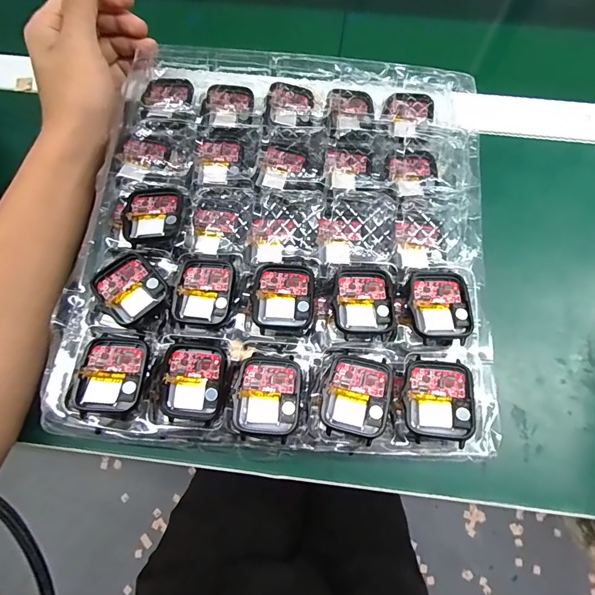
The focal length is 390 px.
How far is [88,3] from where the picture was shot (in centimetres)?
28.4

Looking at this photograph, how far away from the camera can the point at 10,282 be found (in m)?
0.268

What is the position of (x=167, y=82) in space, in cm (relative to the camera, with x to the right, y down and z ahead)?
(-10.5, -17.3, 30.7)

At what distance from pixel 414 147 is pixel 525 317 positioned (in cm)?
15.6

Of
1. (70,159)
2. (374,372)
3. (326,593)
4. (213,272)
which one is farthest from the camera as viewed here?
(326,593)

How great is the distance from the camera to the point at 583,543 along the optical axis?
34.62 inches

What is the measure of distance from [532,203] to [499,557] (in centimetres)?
90.3

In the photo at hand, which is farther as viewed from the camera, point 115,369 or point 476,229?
point 476,229

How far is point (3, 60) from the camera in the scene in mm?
504

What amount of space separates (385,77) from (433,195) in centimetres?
11.0

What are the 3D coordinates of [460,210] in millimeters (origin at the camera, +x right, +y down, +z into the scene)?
(115, -61, 265)

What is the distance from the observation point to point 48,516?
0.857 metres

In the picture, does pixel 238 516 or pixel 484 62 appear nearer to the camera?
pixel 238 516

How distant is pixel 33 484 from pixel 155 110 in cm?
91.1

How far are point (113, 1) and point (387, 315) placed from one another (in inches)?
12.62

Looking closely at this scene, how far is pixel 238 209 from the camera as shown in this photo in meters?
0.275

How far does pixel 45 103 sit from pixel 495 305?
1.247ft

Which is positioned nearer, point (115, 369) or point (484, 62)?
point (115, 369)

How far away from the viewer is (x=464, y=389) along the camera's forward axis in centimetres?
22.1

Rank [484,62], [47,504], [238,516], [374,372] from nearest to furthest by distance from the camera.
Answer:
1. [374,372]
2. [238,516]
3. [484,62]
4. [47,504]

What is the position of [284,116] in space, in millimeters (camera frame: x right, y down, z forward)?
(-10, -141, 296)

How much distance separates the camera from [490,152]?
13.10 inches

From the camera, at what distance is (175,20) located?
967 millimetres
